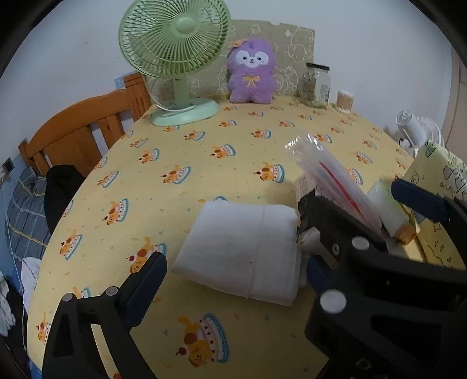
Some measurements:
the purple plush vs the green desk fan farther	The purple plush
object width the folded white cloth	3.2in
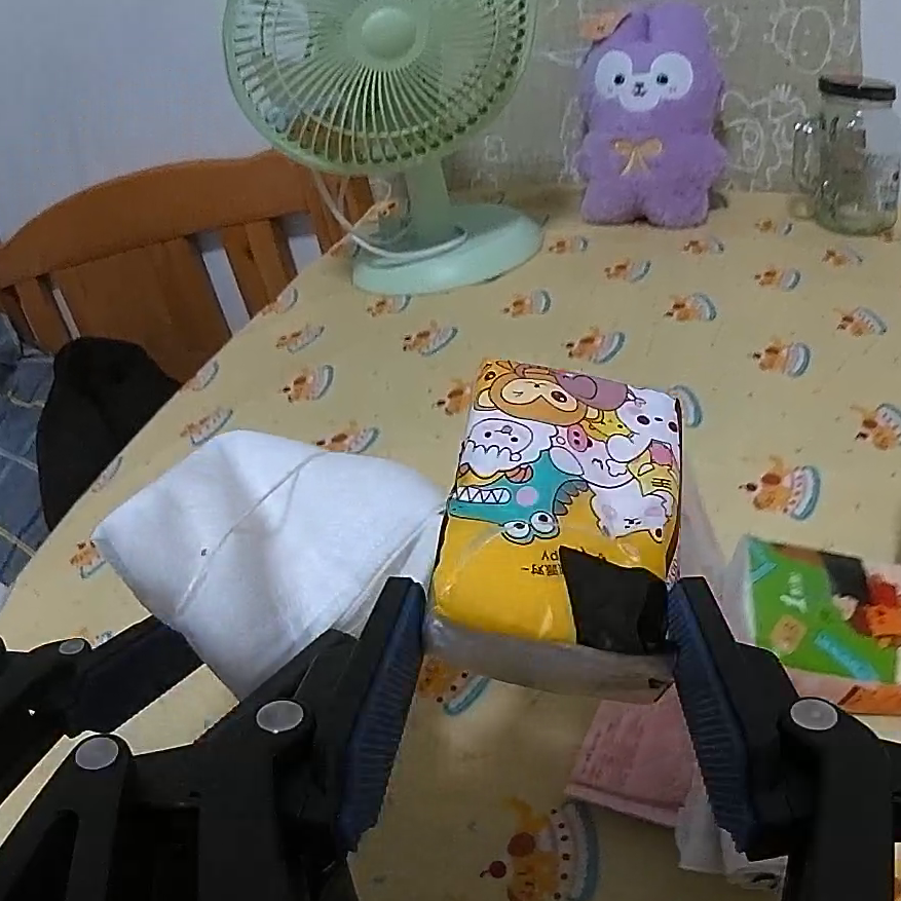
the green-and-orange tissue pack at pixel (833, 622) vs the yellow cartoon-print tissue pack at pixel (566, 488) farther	The green-and-orange tissue pack
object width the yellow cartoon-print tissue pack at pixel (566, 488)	1.8in
